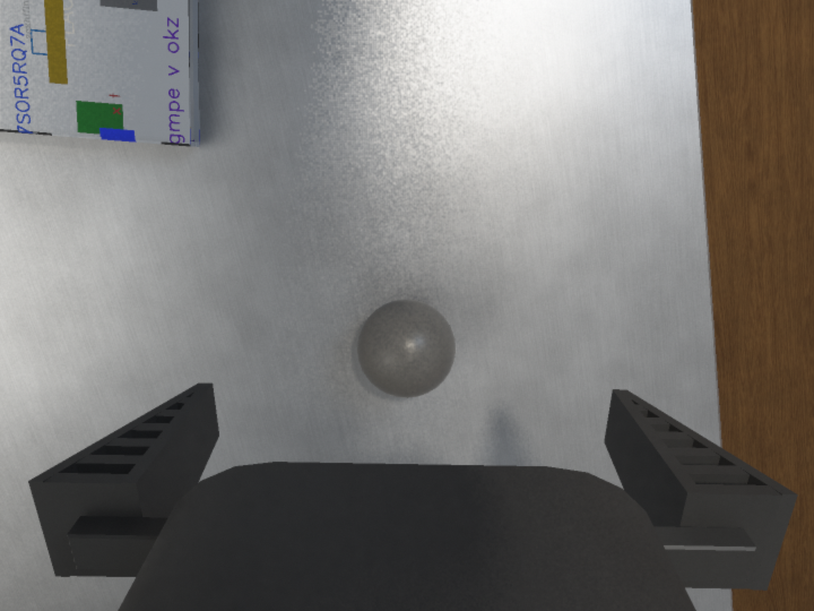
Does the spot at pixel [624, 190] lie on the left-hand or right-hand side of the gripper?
right
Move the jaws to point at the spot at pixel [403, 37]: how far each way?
left by 0.5 centimeters, then up by 9.9 centimeters
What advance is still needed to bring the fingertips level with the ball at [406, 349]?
7.1 centimeters
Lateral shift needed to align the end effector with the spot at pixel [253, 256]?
left by 7.2 centimeters
